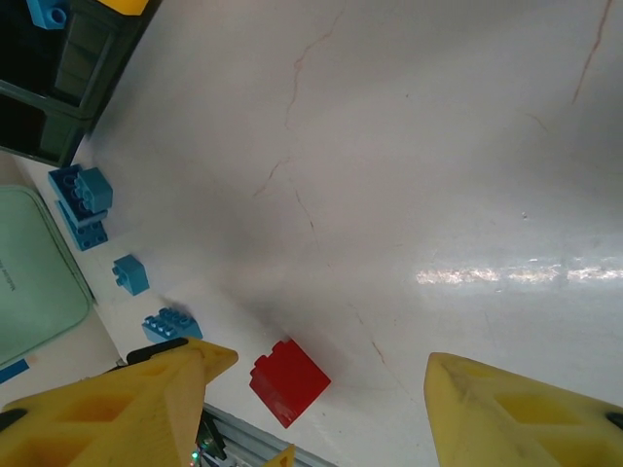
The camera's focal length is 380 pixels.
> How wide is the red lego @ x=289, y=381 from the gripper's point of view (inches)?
about 1.7 inches
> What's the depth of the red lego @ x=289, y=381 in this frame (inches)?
about 9.4 inches
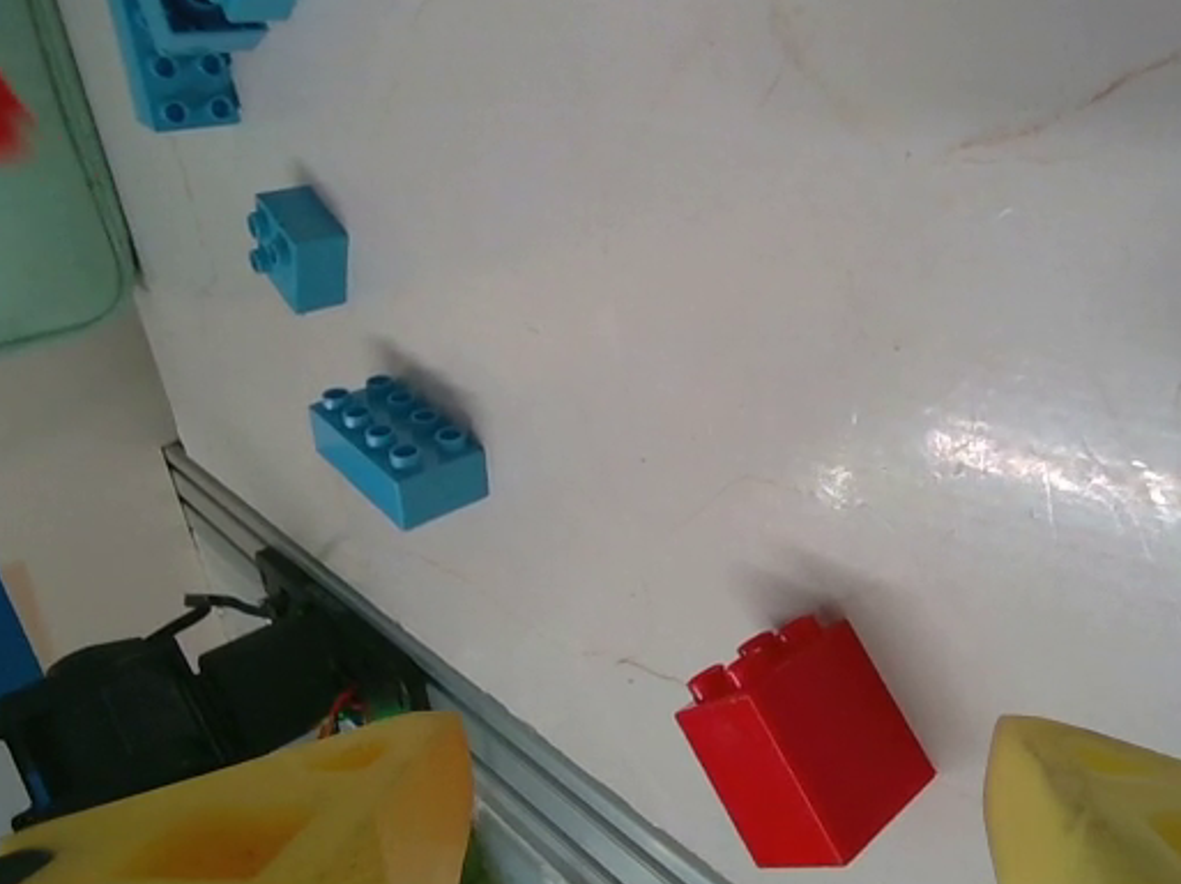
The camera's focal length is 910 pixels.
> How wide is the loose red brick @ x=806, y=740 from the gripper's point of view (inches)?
about 1.7 inches
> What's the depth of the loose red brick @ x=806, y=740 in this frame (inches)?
about 7.1 inches
